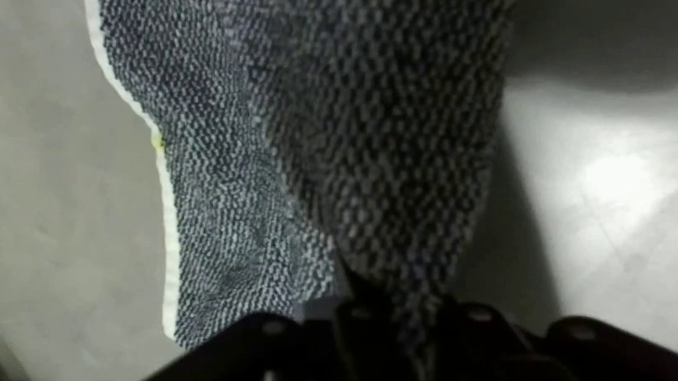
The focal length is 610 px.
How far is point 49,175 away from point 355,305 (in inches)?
11.39

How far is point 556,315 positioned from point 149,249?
0.217m

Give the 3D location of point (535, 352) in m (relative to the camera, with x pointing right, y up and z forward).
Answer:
(0.036, -0.030, 0.116)

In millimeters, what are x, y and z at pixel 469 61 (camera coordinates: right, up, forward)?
(30, 30, 149)

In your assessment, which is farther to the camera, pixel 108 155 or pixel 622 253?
pixel 108 155

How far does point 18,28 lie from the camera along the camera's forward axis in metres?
0.324

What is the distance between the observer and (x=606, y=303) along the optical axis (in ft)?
0.841

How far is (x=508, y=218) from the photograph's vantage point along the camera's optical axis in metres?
0.259

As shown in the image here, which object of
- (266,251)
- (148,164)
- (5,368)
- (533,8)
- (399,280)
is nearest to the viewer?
(399,280)

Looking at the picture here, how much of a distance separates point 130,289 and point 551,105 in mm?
261

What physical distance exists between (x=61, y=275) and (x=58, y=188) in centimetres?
6.5

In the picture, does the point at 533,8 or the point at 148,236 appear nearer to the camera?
the point at 533,8

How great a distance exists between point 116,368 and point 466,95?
34.4 centimetres

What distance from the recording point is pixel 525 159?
246 millimetres

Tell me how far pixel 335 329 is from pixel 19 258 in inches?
13.84

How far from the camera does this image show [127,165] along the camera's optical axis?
0.330 metres

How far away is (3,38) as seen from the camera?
33.0cm

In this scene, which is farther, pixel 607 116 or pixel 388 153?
pixel 607 116

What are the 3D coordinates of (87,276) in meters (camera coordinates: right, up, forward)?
(-0.161, -0.055, 0.378)

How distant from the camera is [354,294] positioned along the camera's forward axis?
0.138 metres

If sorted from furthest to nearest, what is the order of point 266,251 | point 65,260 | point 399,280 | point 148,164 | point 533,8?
point 65,260, point 148,164, point 266,251, point 533,8, point 399,280

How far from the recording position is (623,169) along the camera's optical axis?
9.19 inches

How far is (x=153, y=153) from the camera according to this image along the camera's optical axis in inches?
12.59
